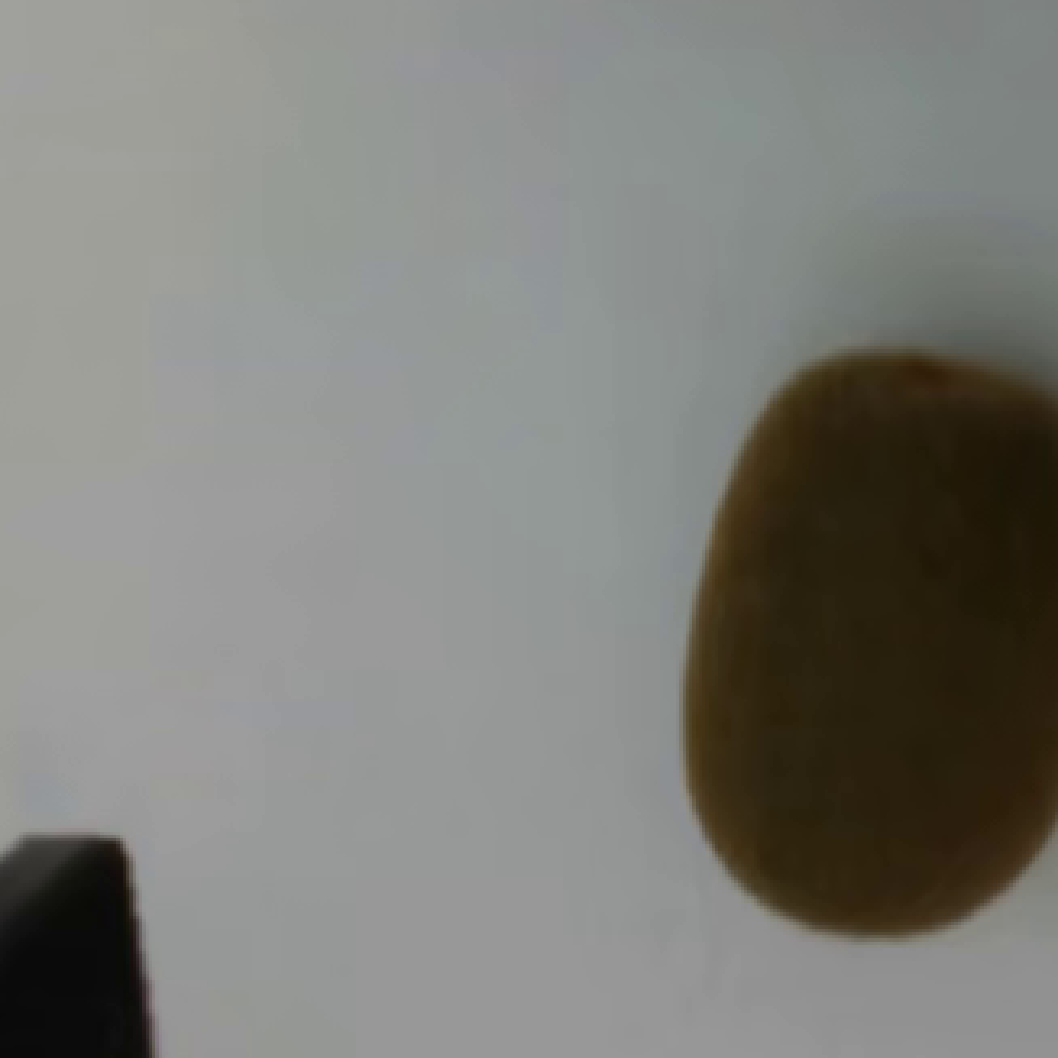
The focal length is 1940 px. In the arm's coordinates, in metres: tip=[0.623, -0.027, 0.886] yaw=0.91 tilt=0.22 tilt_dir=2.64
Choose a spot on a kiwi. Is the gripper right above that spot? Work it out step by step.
Kiwi: at (894, 642)
Where the gripper would land: (834, 498)
Gap right in the image ≈ 0.007 m
Gap up in the image ≈ -0.017 m
Image right, in the arm's axes = (cos(yaw), sin(yaw)) = (cos(0.91), sin(0.91)) = (0.614, 0.790)
Image up, in the arm's axes = (-sin(yaw), cos(yaw)) = (-0.790, 0.614)
Move = gap right · image right + gap up · image up = 0.007 · (0.614, 0.790) + (-0.017) · (-0.790, 0.614) = (0.018, -0.005) m
Goal = tip + move = (0.623, -0.027) + (0.018, -0.005) = (0.641, -0.032) m
Length of the move = √(0.018² + (-0.005)²) = 0.019 m
Lined up (within 0.02 m)? 0.019 < 0.02, so yes
